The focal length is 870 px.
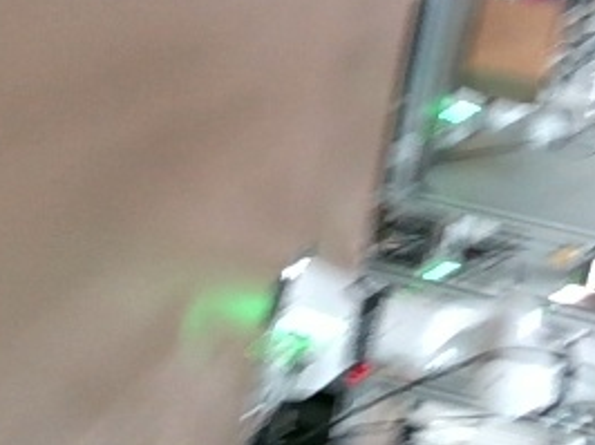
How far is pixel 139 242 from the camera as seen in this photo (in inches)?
31.45

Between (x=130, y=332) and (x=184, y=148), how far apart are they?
0.173 meters

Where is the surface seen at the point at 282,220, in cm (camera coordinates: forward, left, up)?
(132.2, 1.7, 0.5)

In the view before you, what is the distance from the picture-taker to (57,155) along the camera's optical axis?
615 millimetres

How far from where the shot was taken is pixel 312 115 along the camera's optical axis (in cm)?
135.1

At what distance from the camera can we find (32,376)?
26.27 inches

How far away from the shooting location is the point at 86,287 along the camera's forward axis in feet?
2.346

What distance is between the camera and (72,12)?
0.583 m

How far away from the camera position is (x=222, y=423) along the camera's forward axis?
1280mm

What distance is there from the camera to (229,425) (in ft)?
4.316

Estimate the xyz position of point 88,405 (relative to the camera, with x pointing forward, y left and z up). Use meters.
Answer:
(0.784, 0.170, -0.152)

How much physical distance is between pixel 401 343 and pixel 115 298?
30.82 inches

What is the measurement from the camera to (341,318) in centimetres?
128.2

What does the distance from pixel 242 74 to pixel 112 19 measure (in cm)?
33.2

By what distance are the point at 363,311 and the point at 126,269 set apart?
751 millimetres

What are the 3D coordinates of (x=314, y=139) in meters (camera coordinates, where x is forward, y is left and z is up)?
(1.395, -0.030, 0.132)
